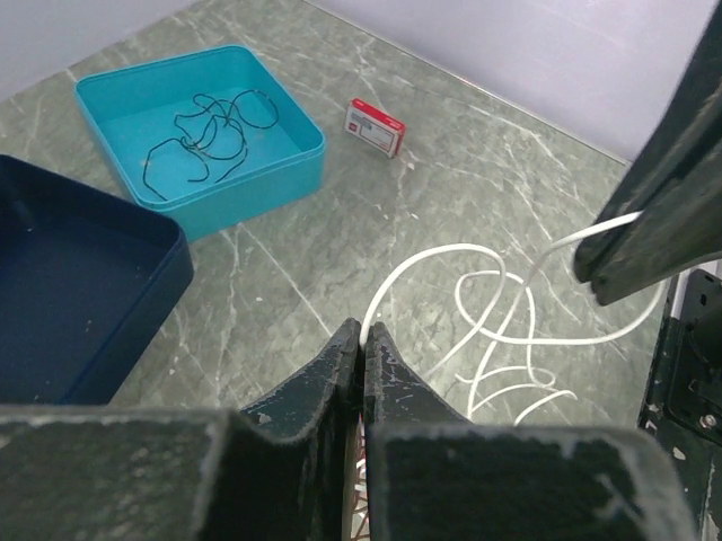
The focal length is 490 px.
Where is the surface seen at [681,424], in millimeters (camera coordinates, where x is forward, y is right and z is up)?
(424, 292, -140)

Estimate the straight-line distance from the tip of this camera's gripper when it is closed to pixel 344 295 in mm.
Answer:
304

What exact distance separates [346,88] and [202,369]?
0.40m

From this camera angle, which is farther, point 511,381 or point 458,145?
point 458,145

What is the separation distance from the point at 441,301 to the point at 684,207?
1.202ft

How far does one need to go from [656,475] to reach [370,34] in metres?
0.76

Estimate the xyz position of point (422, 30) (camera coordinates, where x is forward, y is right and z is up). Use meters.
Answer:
(0.712, 0.091, 0.353)

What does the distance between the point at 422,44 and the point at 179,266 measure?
1.719 feet

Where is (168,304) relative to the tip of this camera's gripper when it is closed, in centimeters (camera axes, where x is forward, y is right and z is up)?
(26.3, -16.1, -1.0)

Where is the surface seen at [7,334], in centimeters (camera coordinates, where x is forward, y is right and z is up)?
(38.7, -27.3, -4.9)

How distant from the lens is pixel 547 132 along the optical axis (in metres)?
0.64

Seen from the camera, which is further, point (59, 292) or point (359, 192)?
point (359, 192)

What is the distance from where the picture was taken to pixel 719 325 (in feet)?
1.42

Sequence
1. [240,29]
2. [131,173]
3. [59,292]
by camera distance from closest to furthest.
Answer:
[59,292] → [131,173] → [240,29]

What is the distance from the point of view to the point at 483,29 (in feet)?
2.18

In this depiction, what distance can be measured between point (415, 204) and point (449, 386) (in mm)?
205

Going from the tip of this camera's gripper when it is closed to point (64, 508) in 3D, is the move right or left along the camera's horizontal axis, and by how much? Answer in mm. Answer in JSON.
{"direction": "left", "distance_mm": 20}

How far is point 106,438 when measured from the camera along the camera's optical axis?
1.34 inches

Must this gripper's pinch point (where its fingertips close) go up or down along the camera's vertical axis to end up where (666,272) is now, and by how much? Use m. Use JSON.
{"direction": "up", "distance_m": 0.018}

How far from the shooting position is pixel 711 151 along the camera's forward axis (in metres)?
0.10

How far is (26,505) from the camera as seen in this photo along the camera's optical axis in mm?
31

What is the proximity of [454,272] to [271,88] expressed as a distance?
280mm

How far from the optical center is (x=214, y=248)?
0.46m

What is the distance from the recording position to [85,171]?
48.8 cm

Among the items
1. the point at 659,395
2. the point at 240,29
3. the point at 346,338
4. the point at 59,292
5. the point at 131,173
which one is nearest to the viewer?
the point at 346,338

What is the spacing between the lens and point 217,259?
1.492 ft
